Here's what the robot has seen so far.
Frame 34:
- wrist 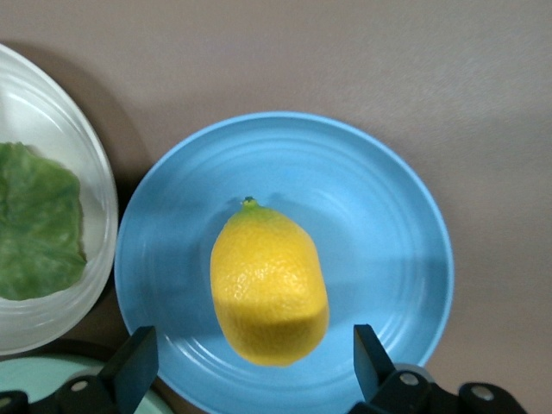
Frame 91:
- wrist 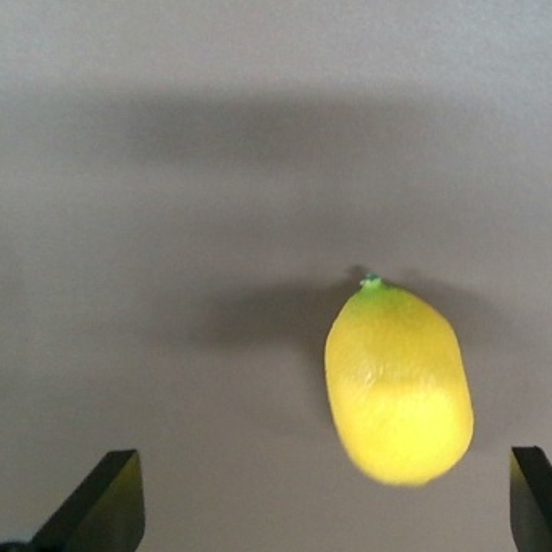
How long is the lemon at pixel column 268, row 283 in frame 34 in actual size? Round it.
Around 3 inches long.
